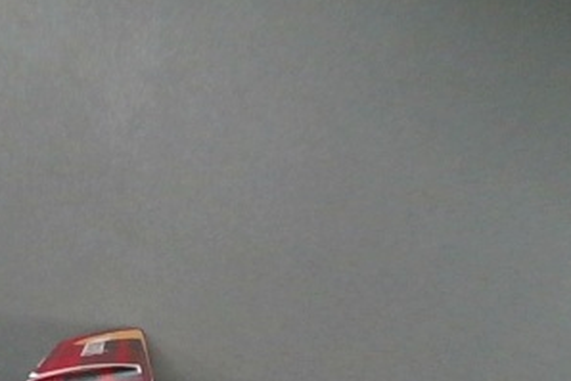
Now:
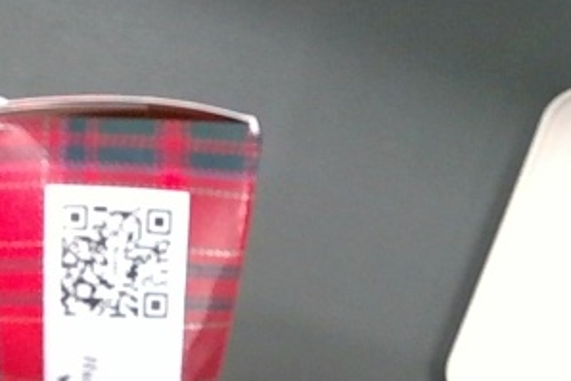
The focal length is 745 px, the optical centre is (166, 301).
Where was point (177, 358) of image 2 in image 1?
moved
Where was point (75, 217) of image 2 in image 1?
moved
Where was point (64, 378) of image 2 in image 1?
moved
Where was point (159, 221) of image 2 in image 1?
moved
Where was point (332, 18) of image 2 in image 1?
out of view
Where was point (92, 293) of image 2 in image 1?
moved
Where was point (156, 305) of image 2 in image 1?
moved
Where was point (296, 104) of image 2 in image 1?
out of view
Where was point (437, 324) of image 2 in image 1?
out of view
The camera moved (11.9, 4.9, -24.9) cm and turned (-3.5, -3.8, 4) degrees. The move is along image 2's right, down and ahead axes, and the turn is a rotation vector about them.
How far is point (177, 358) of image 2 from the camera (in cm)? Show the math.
Same point in image 1: it moved, so can't triangulate
Depth by eye ~ 10.0 cm
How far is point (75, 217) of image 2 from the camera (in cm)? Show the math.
Same point in image 1: it moved, so can't triangulate
Depth by eye ~ 9.7 cm
